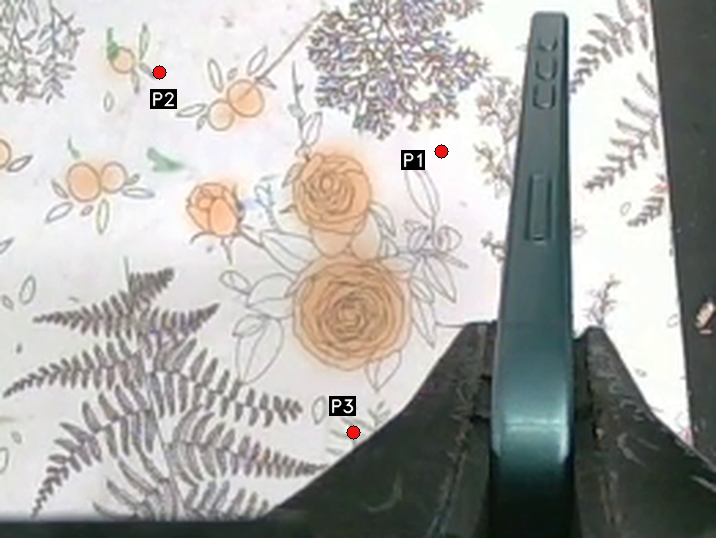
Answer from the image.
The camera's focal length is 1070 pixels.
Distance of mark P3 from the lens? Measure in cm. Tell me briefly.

37.9 cm or so.

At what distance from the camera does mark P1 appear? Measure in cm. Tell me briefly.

Estimated at 36.3 cm.

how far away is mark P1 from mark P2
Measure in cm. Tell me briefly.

Just about 9.7 cm.

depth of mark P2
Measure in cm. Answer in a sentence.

It's about 36.9 cm away.

